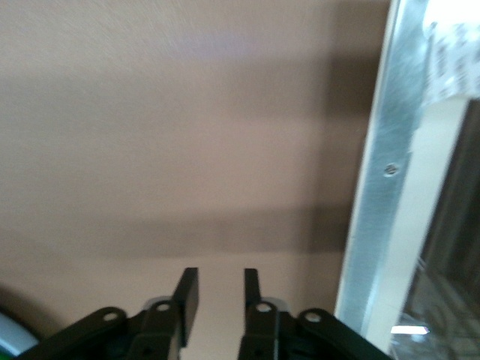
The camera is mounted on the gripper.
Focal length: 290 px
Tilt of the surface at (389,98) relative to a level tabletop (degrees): 7
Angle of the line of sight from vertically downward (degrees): 24
